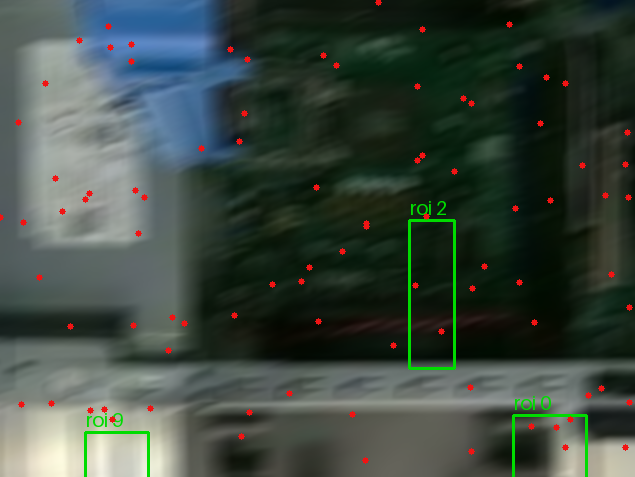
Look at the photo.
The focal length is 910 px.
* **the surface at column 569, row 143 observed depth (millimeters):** 434
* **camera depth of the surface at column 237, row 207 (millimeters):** 486
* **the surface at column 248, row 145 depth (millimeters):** 488
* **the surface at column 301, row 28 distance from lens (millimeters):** 492
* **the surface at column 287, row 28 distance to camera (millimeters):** 492
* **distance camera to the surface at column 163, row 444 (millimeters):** 500
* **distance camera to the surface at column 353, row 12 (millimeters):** 493
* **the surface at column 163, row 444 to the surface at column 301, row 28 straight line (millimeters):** 239
